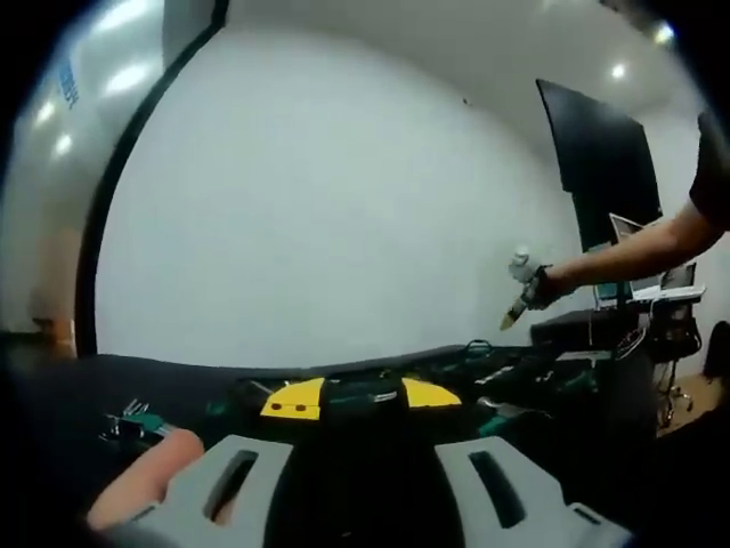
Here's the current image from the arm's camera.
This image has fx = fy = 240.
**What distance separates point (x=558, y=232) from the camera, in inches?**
64.7 in.

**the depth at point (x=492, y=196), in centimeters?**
115.0 cm.

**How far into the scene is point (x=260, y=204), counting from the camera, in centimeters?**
61.1 cm.

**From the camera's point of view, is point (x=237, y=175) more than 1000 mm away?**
No.

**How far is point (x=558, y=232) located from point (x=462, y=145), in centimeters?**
132.0 cm.

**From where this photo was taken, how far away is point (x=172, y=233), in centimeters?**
47.8 cm.

